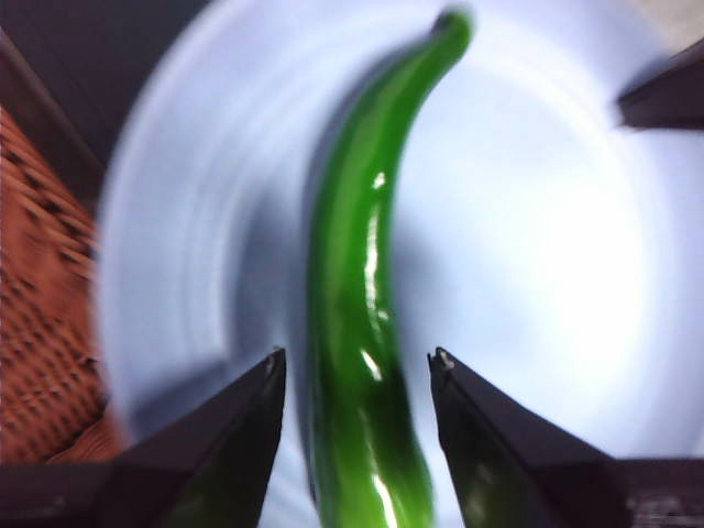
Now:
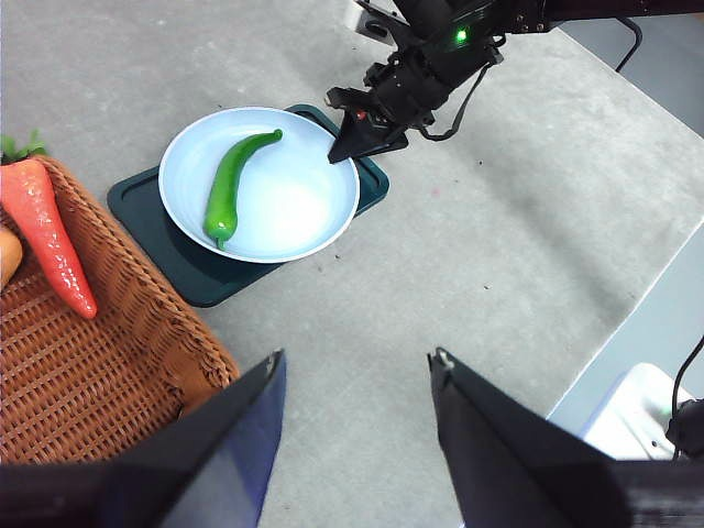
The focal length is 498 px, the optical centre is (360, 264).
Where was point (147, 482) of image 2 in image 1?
on the gripper
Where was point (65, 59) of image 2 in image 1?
out of view
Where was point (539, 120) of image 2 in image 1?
out of view
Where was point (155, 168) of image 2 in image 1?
out of view
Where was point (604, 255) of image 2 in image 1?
out of view
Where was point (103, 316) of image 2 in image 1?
out of view
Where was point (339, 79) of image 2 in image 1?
out of view
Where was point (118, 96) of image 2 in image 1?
out of view
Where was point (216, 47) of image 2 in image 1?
out of view
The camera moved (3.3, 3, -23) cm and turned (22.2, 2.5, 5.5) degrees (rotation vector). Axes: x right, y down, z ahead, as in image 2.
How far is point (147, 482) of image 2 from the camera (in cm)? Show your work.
In image 1: it moves with the camera, so can't triangulate
Depth ≈ 6.3 cm
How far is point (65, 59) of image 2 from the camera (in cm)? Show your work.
In image 1: out of view, so can't triangulate
Depth ≈ 57.2 cm
